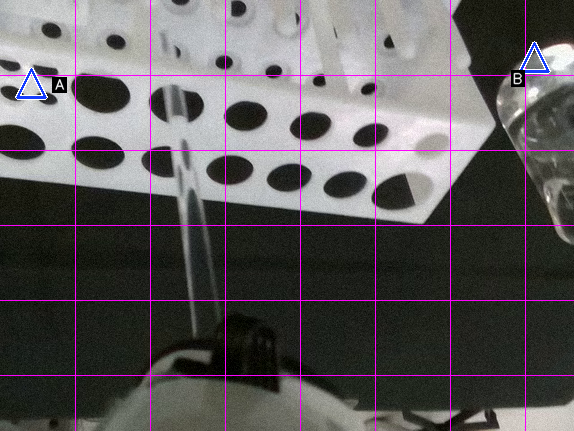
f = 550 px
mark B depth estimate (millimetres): 325
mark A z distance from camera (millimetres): 206
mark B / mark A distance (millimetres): 272
